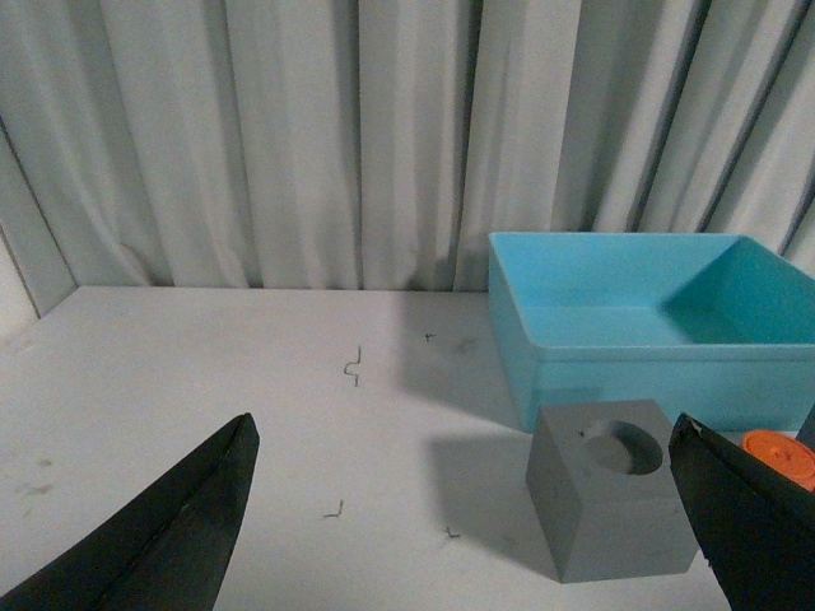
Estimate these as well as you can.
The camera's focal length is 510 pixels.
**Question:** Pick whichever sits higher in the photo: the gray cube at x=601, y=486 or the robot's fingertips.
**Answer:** The robot's fingertips are higher in the photo.

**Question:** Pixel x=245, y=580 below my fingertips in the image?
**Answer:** Yes.

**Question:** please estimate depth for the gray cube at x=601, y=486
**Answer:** Roughly 308 mm.

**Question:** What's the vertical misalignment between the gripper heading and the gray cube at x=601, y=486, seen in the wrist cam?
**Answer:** You need 177 mm down.

